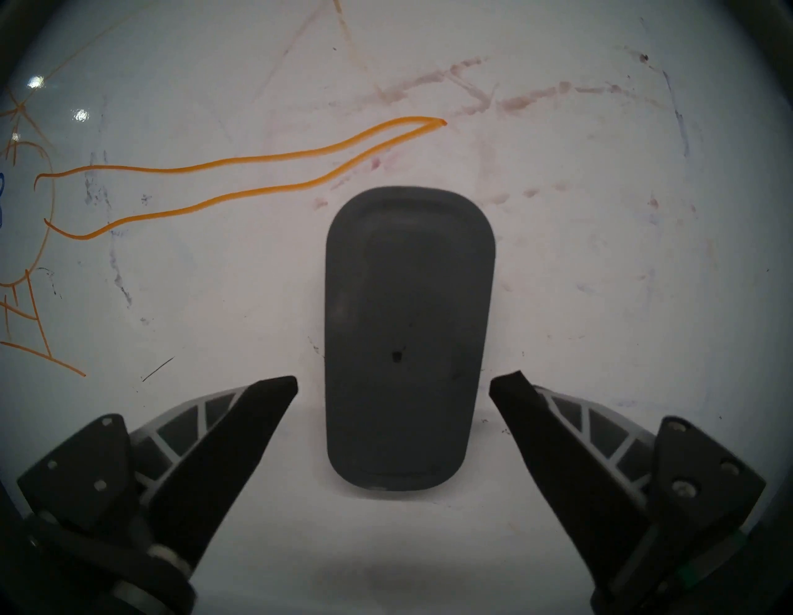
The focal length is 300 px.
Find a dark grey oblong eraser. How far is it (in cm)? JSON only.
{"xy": [407, 339], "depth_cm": 10.6}
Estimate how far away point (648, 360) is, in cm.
13.8
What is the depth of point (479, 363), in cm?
11.2
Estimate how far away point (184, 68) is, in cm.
10.2
